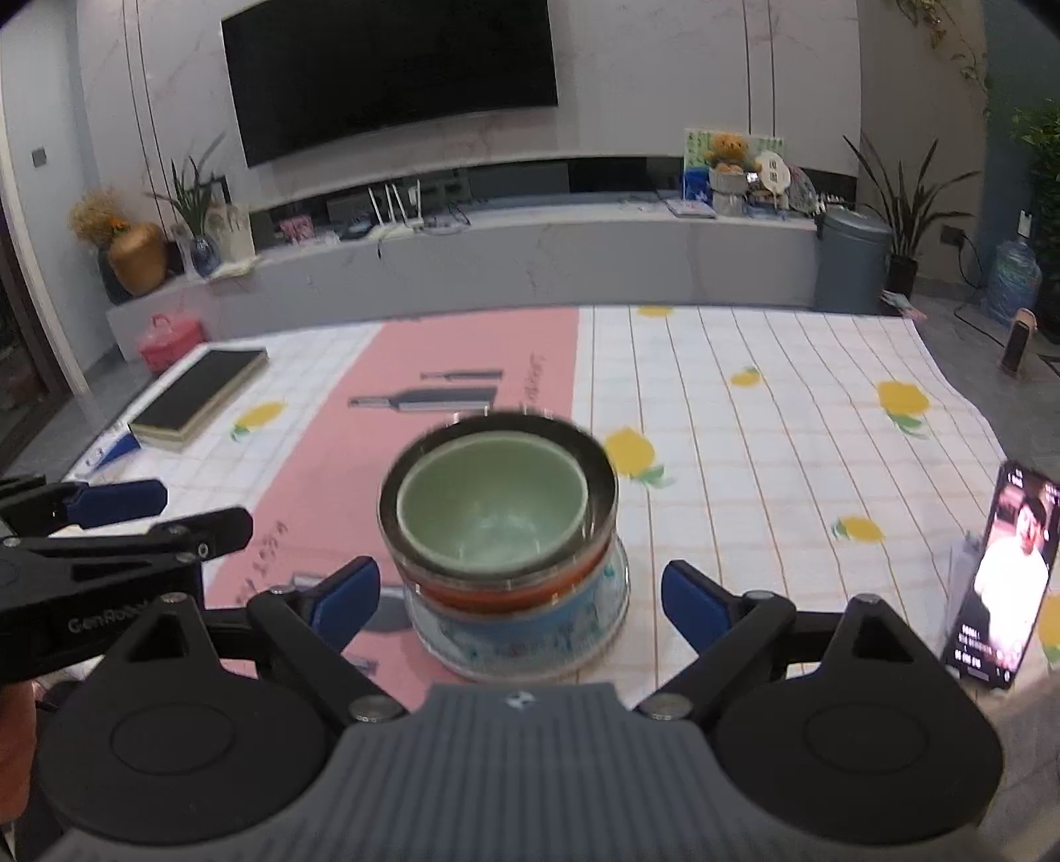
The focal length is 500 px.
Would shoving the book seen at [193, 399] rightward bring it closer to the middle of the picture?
Yes.
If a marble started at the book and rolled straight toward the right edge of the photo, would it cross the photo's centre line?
Yes.
